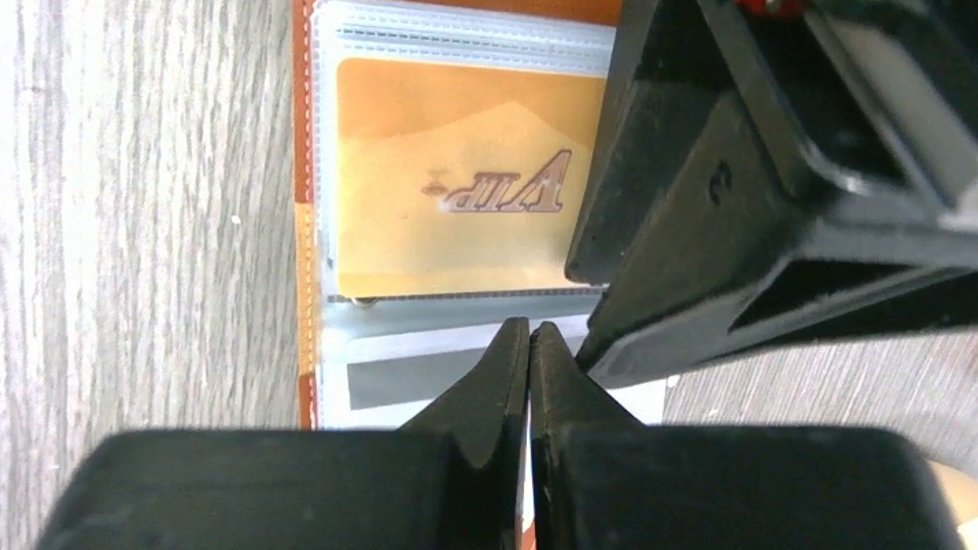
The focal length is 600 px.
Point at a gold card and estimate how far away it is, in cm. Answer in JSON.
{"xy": [467, 137], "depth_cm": 12.5}
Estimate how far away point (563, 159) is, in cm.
13.5
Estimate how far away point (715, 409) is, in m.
0.21
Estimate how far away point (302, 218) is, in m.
0.13
